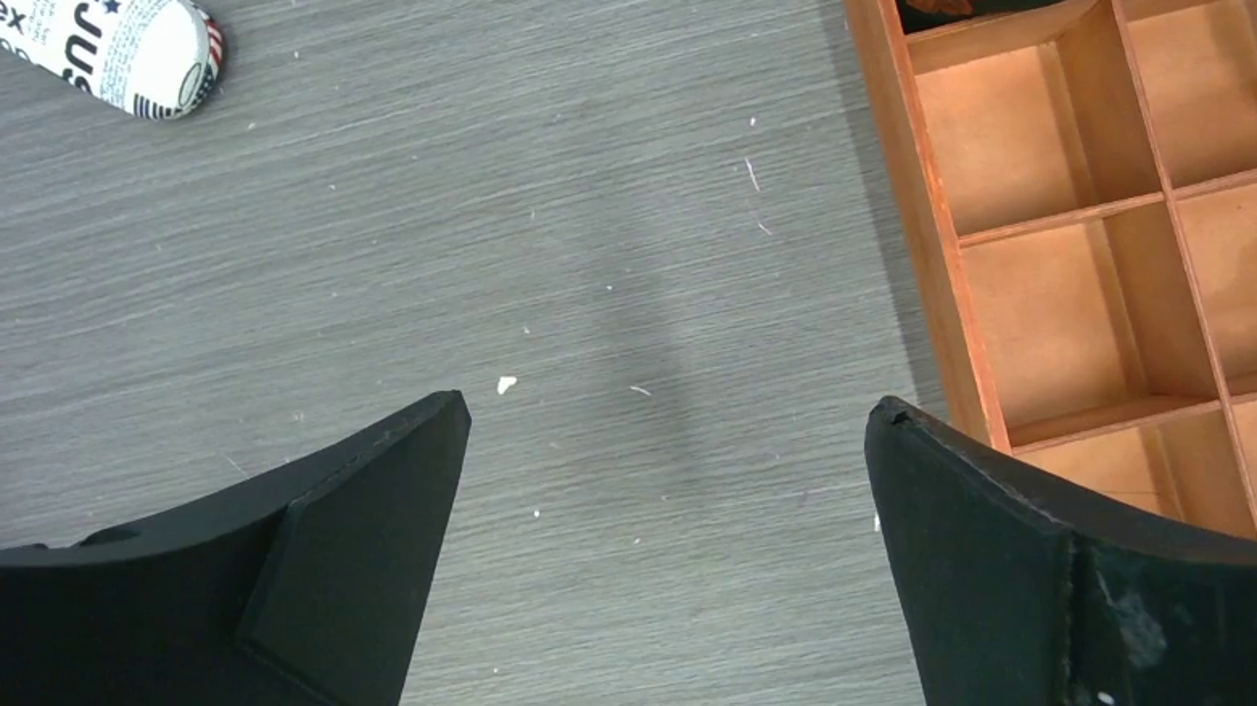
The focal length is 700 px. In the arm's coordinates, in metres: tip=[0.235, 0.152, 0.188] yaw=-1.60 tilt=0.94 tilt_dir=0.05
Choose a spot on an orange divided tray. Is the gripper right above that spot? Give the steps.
Orange divided tray: pixel (1120, 127)
Where the gripper would land: (706, 391)
Gap right in the picture: about 0.173 m
Gap up in the picture: about 0.108 m
Picture right, in the arm's axes = (cos(yaw), sin(yaw)) = (cos(-1.60), sin(-1.60)) = (-0.029, -1.000)
Picture up, in the arm's axes = (-sin(yaw), cos(yaw)) = (1.000, -0.029)
Move = gap right * picture right + gap up * picture up = 0.173 * (-0.029, -1.000) + 0.108 * (1.000, -0.029) = (0.103, -0.176) m
Goal = tip + move = (0.235, 0.152) + (0.103, -0.176) = (0.338, -0.024) m
Distance to move = sqrt(0.103^2 + (-0.176)^2) = 0.204 m
Lined up (within 0.02 m)? 0.204 >= 0.02, so no
